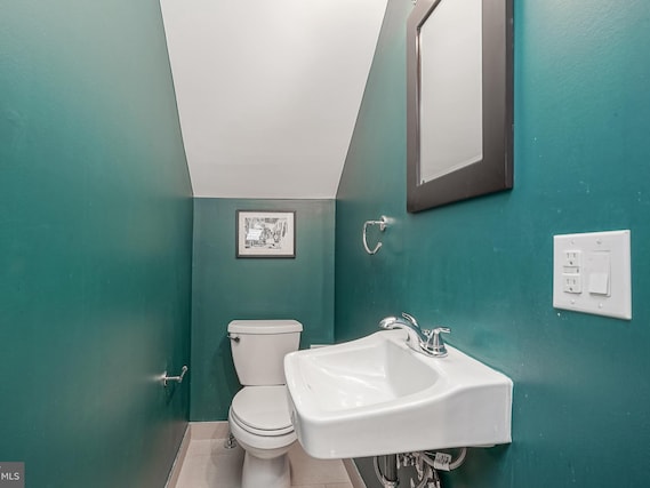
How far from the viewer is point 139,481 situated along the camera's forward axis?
1.18 metres

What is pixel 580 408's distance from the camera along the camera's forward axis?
577 mm

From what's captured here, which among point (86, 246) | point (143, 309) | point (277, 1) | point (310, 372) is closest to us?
point (86, 246)

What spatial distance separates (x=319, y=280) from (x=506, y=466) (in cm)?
176

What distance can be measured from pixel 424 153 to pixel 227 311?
1726mm

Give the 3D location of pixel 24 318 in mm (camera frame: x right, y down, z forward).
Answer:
(-540, 133, 600)

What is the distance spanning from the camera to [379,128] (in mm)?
1546

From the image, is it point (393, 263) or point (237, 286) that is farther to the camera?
point (237, 286)

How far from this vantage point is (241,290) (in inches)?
92.2

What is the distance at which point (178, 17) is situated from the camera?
4.81 ft

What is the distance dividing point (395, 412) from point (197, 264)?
6.33ft

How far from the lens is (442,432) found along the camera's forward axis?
69 cm

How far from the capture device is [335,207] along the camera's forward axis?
2.44 meters

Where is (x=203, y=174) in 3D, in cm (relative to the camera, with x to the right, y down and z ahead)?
(-76, -44, 215)

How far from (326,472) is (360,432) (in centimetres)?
158

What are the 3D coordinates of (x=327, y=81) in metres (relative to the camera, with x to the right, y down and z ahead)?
(0.01, -0.82, 1.77)

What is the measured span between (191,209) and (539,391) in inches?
82.8

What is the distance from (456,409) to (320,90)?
1596 millimetres

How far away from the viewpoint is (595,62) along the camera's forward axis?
22.2 inches

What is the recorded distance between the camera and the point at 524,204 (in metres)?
0.71

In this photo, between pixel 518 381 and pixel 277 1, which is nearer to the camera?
pixel 518 381

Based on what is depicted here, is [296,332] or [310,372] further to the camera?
[296,332]

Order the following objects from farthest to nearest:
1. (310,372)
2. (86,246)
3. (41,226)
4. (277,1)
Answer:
(277,1) → (310,372) → (86,246) → (41,226)
